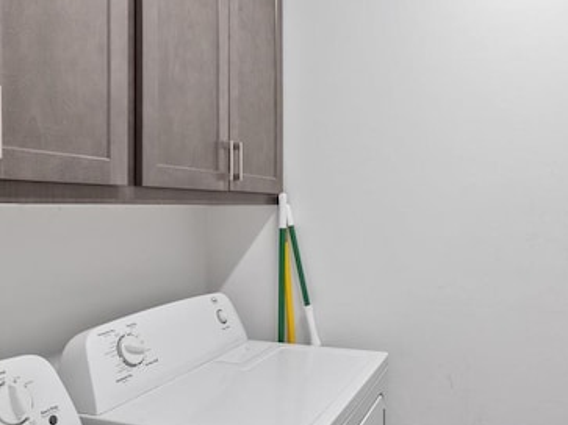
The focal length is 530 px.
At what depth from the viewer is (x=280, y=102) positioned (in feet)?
6.30

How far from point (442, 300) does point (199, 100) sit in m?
1.00

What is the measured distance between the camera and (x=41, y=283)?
1.44m

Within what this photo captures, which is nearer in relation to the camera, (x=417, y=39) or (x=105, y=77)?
(x=105, y=77)

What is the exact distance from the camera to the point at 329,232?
1.88m

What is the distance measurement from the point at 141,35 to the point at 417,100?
3.08 feet

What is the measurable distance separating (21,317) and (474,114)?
1.42 metres

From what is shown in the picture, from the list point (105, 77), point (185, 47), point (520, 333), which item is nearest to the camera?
point (105, 77)

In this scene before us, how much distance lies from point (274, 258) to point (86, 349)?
822 mm

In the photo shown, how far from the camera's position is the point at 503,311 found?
1646mm

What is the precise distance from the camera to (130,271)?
1.74 meters

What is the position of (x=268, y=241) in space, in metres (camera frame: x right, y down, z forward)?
(-0.05, 0.11, 1.98)

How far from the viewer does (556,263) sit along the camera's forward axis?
1582mm

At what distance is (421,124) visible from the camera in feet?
5.75

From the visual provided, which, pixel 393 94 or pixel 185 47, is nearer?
pixel 185 47

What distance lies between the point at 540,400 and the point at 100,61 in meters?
1.56

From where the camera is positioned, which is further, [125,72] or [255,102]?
[255,102]

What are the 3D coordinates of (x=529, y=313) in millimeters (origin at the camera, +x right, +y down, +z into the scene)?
(790, 325, 1614)

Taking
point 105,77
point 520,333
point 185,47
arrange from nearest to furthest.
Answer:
point 105,77, point 185,47, point 520,333

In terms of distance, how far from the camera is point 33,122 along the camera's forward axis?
949mm

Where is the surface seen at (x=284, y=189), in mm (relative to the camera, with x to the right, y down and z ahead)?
(7, -81, 1944)

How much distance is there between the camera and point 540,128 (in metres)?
1.60

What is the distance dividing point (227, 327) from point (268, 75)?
0.86 meters
